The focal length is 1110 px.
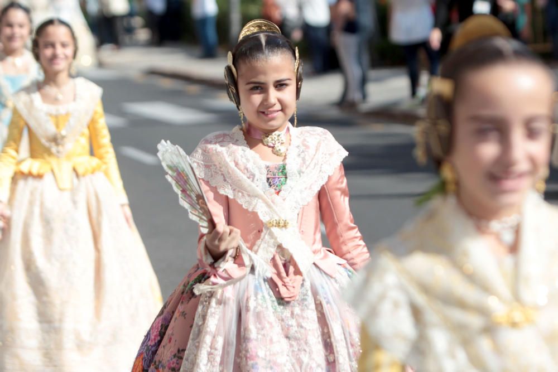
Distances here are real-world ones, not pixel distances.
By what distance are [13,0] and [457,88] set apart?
6.90m

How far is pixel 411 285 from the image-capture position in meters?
2.57

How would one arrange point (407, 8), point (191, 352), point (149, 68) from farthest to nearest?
point (149, 68) > point (407, 8) > point (191, 352)

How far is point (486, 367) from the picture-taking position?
2.50 m

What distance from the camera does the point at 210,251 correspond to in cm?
389

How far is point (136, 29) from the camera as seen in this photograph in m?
31.9

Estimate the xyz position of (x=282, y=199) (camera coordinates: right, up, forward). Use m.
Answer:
(0.01, -0.05, 4.22)

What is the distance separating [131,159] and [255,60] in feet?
28.1

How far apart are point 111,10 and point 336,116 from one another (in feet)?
42.1

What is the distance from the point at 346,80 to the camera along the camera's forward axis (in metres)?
16.0

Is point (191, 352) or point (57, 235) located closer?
point (191, 352)

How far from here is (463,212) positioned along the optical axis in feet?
8.50

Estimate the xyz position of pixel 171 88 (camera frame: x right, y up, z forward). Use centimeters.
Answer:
(-199, 179, 2042)

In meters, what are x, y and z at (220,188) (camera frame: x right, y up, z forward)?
(-0.23, -0.01, 4.24)

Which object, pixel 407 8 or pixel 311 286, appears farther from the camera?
pixel 407 8

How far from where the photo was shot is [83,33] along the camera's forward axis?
43.1 feet

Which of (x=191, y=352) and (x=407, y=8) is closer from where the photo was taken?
(x=191, y=352)

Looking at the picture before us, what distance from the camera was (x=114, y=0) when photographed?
26.9m

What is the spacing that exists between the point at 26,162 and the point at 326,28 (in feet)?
44.7

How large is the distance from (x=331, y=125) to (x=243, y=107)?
415 inches

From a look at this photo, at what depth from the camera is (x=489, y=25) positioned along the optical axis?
2.62 metres

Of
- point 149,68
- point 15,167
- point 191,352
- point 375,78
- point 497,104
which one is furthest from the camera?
point 149,68

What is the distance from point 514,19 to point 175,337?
1051 centimetres
